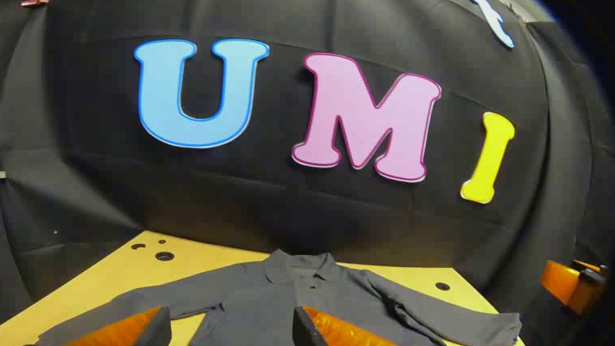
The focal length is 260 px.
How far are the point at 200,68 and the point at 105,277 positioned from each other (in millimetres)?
606

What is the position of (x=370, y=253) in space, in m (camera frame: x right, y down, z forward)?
(0.205, 0.269, 0.746)

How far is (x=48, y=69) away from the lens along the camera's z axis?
1.409ft

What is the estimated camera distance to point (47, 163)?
476mm

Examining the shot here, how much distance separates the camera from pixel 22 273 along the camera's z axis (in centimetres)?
33.9

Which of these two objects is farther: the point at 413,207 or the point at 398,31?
the point at 413,207

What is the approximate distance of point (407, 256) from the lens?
0.759m

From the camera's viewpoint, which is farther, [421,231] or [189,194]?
[421,231]

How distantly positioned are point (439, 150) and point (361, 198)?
267 millimetres

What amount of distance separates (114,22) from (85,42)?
0.115 meters

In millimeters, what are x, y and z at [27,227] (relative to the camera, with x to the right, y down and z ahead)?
(-796, 163, 393)

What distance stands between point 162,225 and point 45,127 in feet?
1.757

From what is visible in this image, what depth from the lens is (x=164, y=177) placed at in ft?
1.993

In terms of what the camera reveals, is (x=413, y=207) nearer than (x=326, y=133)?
No

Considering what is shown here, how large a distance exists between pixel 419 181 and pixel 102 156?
889 mm

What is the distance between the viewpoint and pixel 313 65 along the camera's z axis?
549mm

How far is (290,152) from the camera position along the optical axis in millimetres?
612

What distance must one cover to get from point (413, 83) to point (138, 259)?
2.821 ft

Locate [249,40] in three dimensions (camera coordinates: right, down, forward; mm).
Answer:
(-109, -353, 521)

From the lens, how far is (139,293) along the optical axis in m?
0.353

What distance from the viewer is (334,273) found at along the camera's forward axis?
2.107ft
